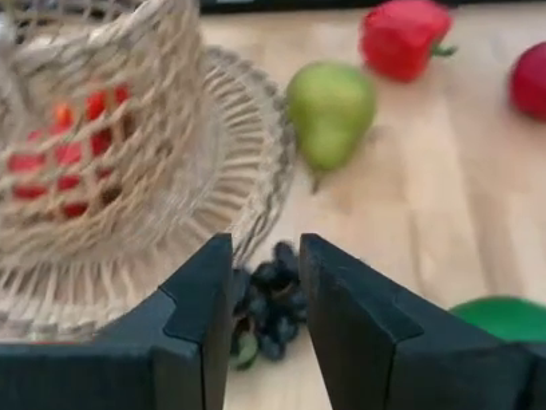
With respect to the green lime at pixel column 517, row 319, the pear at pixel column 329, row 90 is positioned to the left in the frame.
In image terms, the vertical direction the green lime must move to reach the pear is up.
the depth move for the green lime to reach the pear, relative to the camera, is farther
